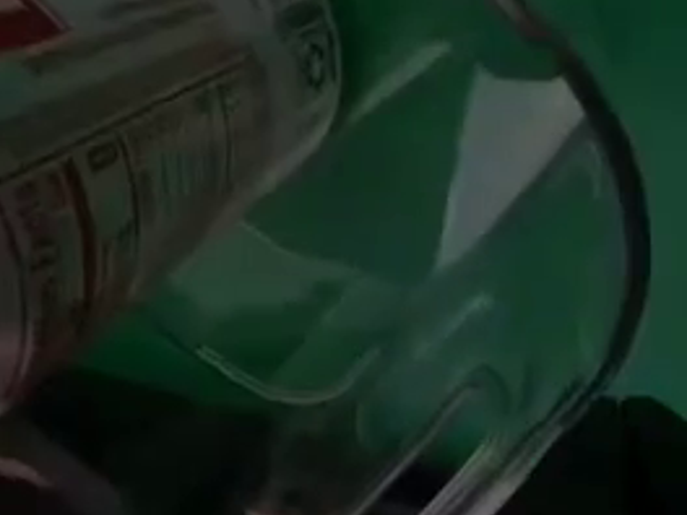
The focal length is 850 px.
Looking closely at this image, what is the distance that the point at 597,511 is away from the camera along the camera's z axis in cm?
6.9

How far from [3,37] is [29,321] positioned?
38 millimetres

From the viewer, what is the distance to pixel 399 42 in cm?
20.2

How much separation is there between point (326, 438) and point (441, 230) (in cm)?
7.8

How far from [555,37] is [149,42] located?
9.0 centimetres

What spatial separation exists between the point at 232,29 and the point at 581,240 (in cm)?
9.7

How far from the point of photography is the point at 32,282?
0.412 ft

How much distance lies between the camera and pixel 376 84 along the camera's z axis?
0.682 feet

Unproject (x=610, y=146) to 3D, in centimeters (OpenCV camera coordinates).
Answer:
(6.3, -2.7, 19.4)

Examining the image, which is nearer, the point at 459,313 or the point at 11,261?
the point at 11,261

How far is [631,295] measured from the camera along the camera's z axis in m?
0.208

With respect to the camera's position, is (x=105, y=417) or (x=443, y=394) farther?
(x=105, y=417)

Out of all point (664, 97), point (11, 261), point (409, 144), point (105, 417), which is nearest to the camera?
point (11, 261)

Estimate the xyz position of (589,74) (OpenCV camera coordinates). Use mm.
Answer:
(56, -42, 189)

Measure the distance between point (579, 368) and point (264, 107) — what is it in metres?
0.109

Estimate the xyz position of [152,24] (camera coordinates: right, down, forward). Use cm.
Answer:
(-3.0, -3.8, 14.9)

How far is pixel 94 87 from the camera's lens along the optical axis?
0.136 m

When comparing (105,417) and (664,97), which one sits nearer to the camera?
(664,97)

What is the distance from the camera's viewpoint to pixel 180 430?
0.262 m

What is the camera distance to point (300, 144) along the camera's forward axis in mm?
190

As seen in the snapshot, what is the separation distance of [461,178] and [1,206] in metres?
0.116

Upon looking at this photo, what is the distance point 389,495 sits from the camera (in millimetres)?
252

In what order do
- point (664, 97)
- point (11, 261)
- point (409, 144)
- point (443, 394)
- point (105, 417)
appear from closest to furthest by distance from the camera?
point (11, 261), point (664, 97), point (409, 144), point (443, 394), point (105, 417)
